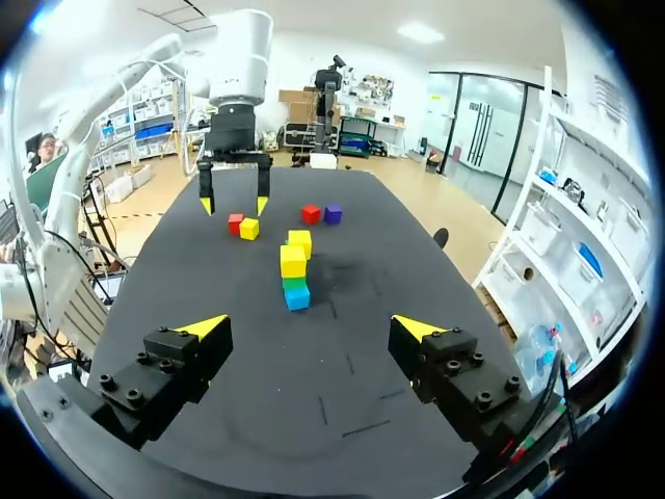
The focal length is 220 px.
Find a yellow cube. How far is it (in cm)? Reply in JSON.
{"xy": [292, 255], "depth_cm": 27.0}
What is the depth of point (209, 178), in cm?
33.8
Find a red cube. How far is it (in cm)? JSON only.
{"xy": [310, 212], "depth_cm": 48.0}
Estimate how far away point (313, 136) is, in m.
3.164
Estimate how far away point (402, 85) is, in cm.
361.9
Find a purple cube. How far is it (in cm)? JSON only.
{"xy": [334, 212], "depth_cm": 49.4}
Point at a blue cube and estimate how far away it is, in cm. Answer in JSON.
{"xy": [296, 296], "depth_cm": 29.3}
